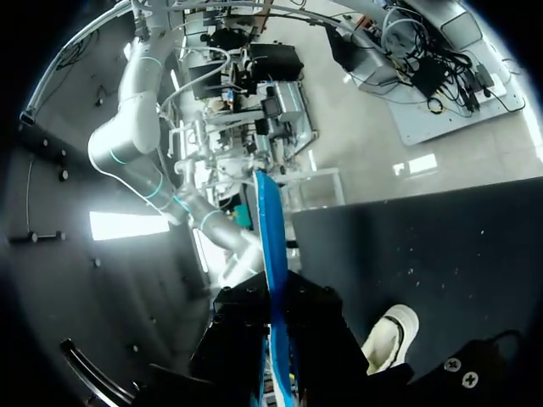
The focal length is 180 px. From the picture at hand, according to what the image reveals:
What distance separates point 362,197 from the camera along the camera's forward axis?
4.265ft

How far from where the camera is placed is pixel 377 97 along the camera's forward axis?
2.792 feet

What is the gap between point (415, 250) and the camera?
0.671ft

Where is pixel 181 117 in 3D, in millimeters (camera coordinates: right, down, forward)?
(-2721, -2601, 4111)

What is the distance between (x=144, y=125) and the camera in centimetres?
25.8

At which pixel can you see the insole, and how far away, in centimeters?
(271, 246), 9.0 centimeters

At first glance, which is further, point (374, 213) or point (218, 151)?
point (218, 151)

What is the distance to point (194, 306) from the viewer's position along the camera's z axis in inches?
163.73

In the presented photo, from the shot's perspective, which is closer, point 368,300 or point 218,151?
point 368,300

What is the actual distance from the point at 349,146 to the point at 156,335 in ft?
14.075

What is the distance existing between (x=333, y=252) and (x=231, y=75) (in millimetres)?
2074

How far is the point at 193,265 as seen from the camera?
476.7cm

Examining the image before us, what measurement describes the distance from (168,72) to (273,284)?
553.4 cm

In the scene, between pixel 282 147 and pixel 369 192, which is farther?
pixel 282 147

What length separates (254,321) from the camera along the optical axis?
0.070 metres

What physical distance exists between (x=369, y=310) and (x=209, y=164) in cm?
195.7

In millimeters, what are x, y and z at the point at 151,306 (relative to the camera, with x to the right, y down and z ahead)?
(-2436, 1907, 2468)

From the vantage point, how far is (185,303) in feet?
12.467
